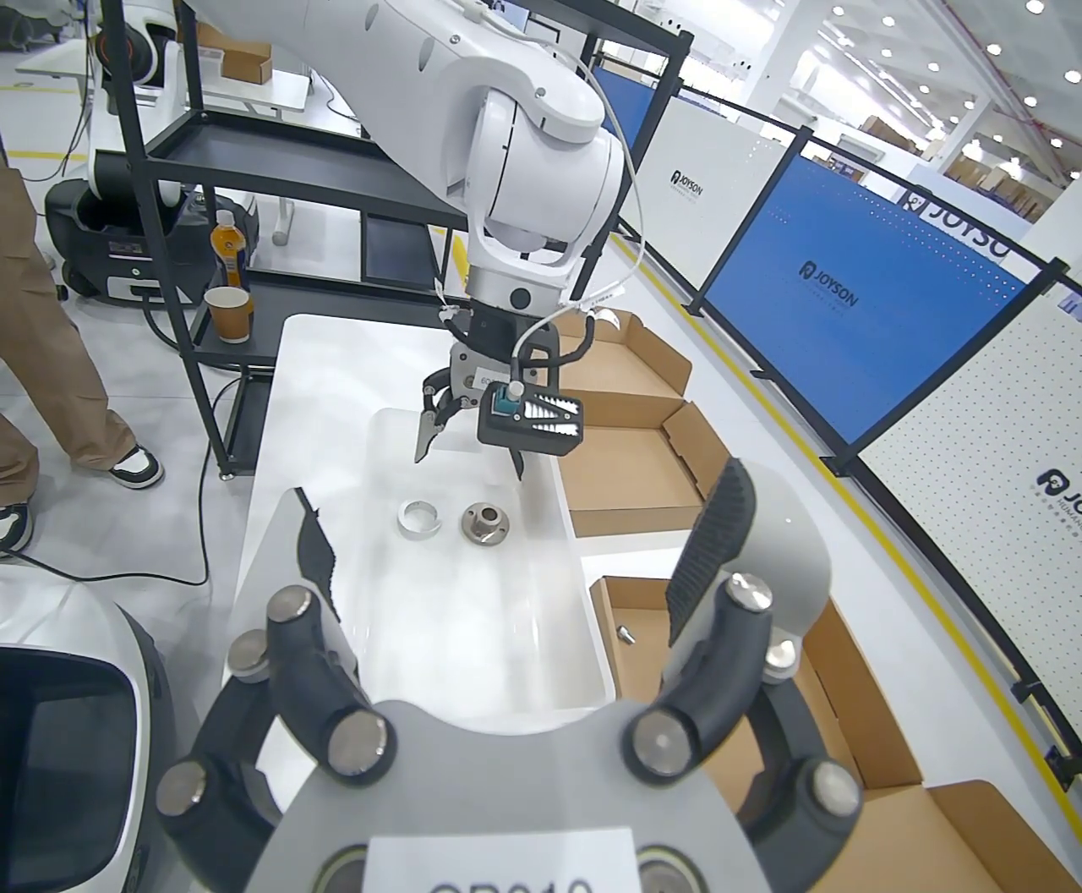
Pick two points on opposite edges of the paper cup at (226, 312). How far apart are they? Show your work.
Physical span ≈ 10.8 cm
Opposite edges: (226, 286), (228, 342)
Apparent span = √((228 - 226)² + (342 - 286)²) = 56 px
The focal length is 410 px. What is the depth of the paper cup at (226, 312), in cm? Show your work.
Depth = focal length · physical span / apparent span = 410 · 10.8 / 56 = 79.1 cm
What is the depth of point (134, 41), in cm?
90.3
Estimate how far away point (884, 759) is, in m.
0.38
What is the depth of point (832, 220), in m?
1.87
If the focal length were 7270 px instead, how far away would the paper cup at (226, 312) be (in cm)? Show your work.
Depth = focal length · physical span / apparent span = 7270 · 10.8 / 56 = 1402.1 cm
